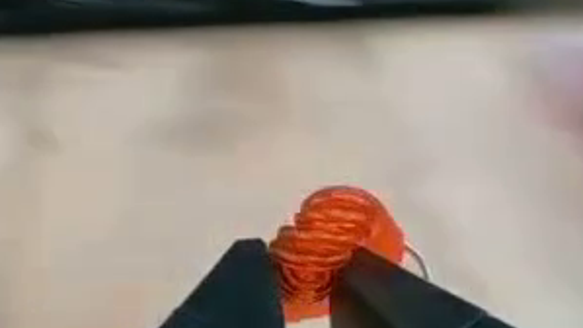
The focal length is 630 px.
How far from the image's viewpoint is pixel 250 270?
93mm

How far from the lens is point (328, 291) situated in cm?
10.4

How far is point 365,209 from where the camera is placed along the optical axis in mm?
109

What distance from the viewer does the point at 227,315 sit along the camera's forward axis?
0.08 metres

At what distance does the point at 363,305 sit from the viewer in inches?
3.52

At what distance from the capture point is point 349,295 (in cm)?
9.4

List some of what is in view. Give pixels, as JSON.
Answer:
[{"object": "orange ring", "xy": [334, 239]}]

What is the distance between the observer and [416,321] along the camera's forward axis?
0.08 m
